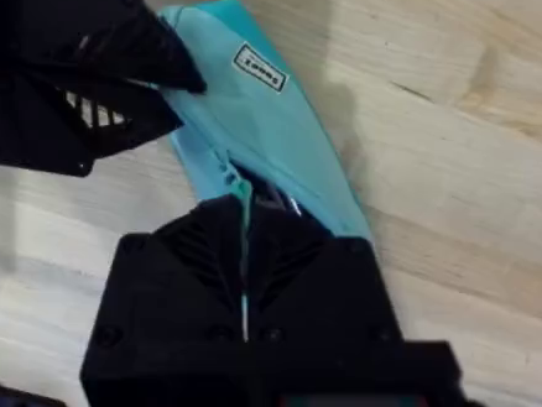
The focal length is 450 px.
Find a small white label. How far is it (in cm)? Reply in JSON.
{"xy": [249, 59], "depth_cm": 25.7}
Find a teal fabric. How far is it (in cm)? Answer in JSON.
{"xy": [254, 129], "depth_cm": 23.1}
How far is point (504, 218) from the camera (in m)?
0.35
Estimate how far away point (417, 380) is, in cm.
10.0
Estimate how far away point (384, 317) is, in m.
0.13
